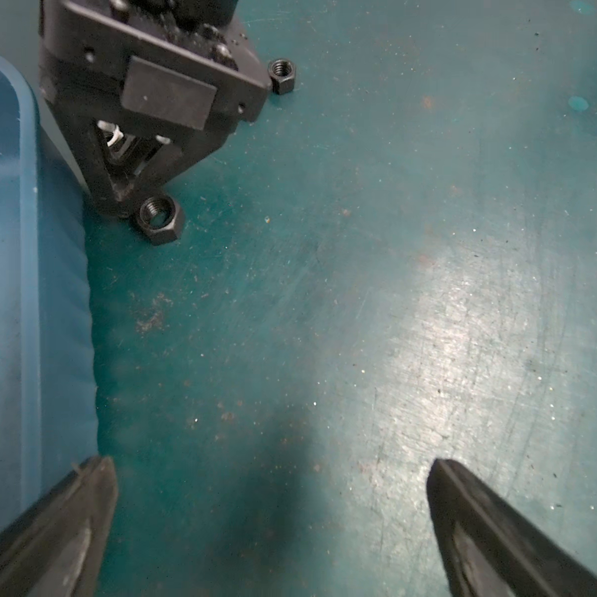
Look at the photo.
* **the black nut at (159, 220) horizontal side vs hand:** left
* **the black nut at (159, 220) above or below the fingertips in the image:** above
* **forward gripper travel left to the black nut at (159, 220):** 12 centimetres
